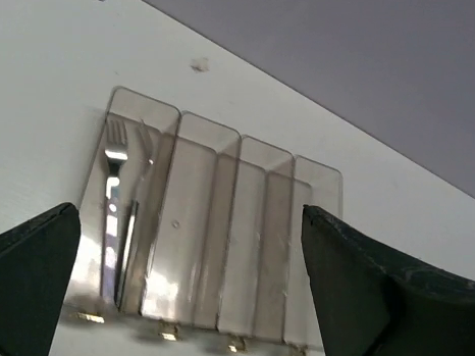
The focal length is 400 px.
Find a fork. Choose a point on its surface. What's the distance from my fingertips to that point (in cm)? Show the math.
Where the fingertips would meet: at (189, 214), depth ≈ 14.9 cm
Fork: at (116, 134), depth ≈ 45.8 cm
Forward = object depth - fingertip depth = 45.8 - 14.9 = 30.9 cm
Right of the fingertips ≈ -9.4 cm
Down from the fingertips ≈ -5.7 cm
Distance = √(forward² + right² + down²) = √(30.9² + (-9.4)² + (-5.7)²) = 32.8 cm
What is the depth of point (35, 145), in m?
0.431
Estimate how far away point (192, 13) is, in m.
0.555
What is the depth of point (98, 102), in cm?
47.8
